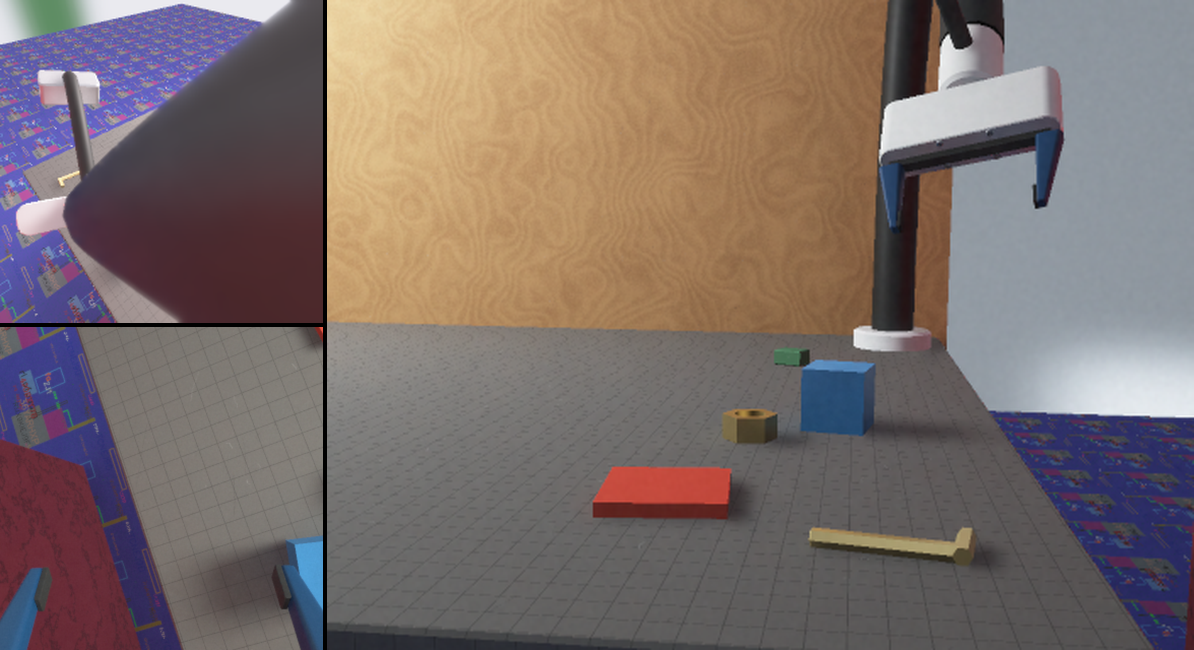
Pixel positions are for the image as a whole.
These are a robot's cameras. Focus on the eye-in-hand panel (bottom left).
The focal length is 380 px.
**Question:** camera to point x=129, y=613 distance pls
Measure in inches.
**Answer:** Approx. 46.6in

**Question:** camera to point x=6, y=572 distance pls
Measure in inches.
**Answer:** Approx. 26.1in

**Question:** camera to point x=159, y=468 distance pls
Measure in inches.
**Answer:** Approx. 12.0in

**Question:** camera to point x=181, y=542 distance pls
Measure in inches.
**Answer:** Approx. 11.7in

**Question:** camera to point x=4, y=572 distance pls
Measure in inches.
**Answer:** Approx. 25.9in

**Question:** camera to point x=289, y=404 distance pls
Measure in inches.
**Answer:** Approx. 11.4in

